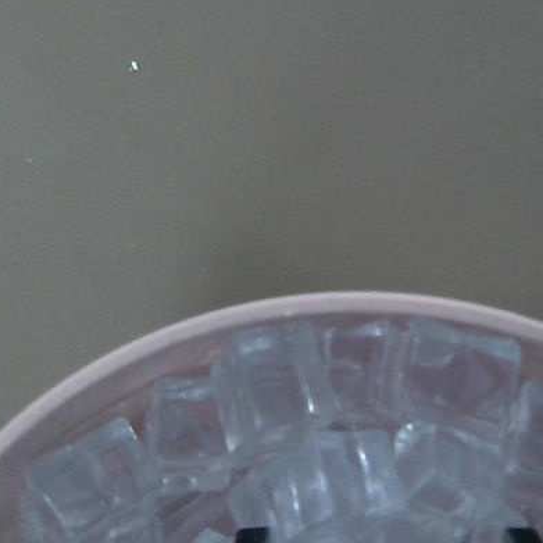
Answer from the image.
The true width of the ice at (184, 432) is 18 millimeters.
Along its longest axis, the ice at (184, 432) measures 25 millimeters.
